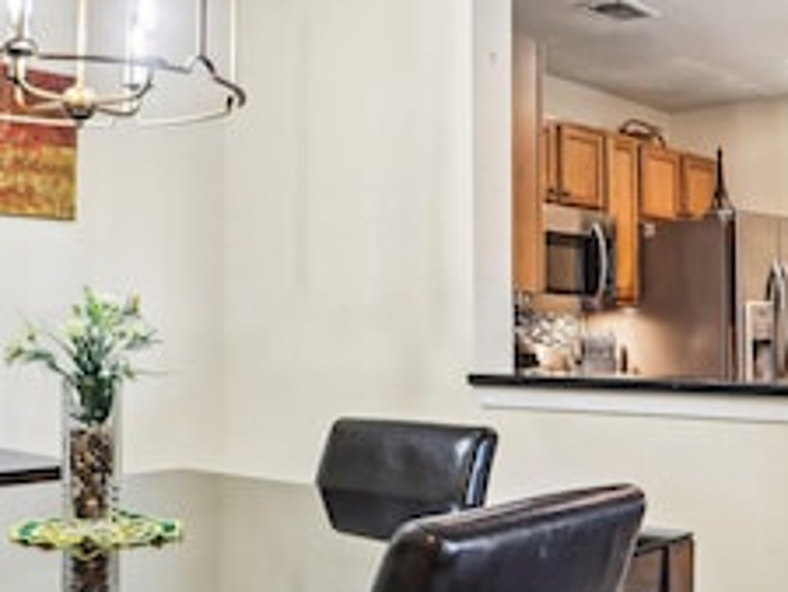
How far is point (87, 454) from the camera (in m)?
2.04
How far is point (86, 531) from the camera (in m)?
1.98
